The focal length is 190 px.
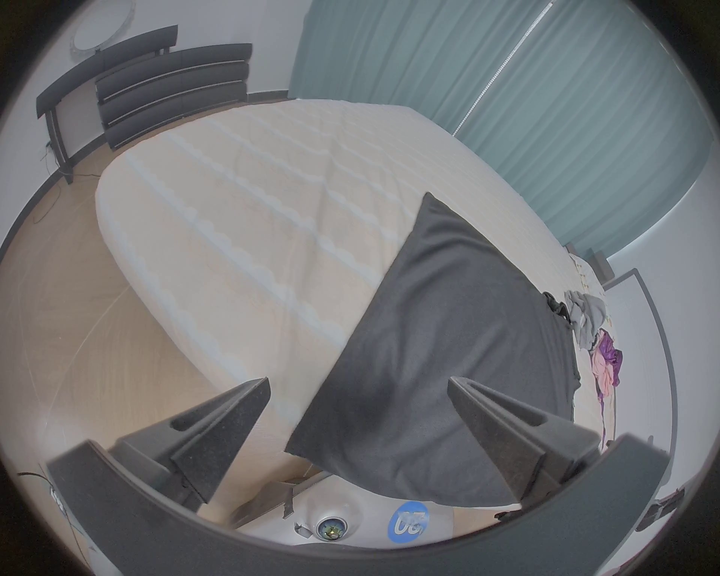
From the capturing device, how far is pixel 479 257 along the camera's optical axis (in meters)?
0.306

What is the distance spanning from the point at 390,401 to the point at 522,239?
651mm

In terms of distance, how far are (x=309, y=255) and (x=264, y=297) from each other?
0.062 meters

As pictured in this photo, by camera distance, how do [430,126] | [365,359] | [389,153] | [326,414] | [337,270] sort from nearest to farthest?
[326,414], [365,359], [337,270], [389,153], [430,126]

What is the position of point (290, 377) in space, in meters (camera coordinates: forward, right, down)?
(0.140, -0.055, 0.071)

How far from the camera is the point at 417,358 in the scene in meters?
0.180

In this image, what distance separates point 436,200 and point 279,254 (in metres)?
0.295

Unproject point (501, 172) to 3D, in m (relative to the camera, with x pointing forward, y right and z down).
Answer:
(1.102, 1.055, -0.853)

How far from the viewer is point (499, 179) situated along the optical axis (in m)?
0.826

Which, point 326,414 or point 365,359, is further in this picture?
point 365,359

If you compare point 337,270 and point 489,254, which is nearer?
point 337,270

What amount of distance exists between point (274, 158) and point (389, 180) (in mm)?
193

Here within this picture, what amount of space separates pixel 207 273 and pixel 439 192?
427mm

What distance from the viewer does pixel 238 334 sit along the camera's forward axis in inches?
5.46

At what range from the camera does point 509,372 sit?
8.63 inches

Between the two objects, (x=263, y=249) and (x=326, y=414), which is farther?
(x=263, y=249)

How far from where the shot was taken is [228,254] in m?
0.161

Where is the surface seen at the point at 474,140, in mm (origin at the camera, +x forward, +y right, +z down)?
(1050, 823, -1052)

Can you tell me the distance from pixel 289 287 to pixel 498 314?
0.970 feet

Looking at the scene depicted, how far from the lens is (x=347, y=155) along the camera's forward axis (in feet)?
1.012

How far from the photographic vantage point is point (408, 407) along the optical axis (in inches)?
6.18

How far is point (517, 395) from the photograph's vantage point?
20.6 cm

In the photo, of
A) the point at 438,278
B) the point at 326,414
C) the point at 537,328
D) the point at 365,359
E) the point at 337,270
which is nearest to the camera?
the point at 326,414
